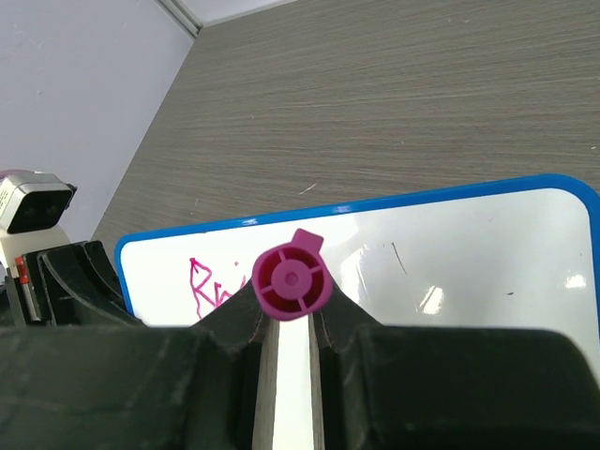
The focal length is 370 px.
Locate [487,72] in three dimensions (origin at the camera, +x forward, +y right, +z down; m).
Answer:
(0.343, 0.175, -0.143)

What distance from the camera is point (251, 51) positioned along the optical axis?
592 millimetres

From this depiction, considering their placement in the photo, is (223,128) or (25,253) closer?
(25,253)

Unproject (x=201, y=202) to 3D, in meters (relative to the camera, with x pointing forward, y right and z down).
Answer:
(0.502, -0.137, -0.031)

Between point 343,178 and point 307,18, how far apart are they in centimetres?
30.4

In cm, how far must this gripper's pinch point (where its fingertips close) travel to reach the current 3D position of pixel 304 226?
5.9

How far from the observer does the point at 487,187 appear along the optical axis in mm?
164

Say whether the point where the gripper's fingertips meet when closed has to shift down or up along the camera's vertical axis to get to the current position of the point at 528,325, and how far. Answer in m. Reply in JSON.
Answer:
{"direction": "down", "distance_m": 0.029}

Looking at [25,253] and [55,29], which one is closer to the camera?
[25,253]

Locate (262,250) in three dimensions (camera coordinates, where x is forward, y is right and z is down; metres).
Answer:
(0.220, -0.024, 0.016)

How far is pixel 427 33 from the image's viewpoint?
40.3cm

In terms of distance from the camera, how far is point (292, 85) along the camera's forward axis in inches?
19.45

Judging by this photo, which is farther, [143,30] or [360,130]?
[143,30]

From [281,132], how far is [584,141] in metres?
0.313

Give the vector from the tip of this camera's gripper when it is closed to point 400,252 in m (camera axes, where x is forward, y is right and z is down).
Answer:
(0.038, 0.053, -0.004)

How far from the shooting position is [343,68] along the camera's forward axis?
454 millimetres

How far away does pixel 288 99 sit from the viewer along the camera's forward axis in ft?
1.602

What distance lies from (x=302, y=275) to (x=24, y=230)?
0.282 m

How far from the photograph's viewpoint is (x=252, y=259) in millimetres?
224

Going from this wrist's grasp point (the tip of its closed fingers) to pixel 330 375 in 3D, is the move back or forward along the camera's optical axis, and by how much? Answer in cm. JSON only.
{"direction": "back", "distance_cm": 9.9}

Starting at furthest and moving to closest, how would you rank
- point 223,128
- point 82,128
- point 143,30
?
point 143,30 > point 82,128 > point 223,128

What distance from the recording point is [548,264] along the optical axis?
0.521 feet

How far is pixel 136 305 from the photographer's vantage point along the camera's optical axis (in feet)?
0.895

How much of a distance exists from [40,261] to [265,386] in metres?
0.264

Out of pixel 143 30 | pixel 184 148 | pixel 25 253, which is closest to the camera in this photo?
pixel 25 253

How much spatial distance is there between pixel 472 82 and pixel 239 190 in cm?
28.5

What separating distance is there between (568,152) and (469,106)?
0.314ft
